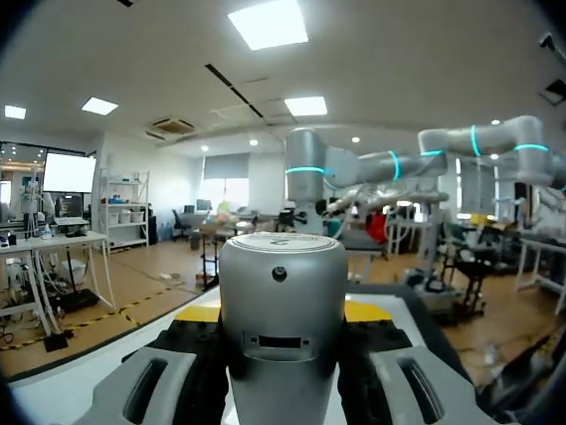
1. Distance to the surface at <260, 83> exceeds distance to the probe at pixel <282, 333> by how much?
roughly 233 centimetres
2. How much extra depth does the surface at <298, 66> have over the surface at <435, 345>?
roughly 172 centimetres
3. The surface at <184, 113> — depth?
roughly 315 centimetres
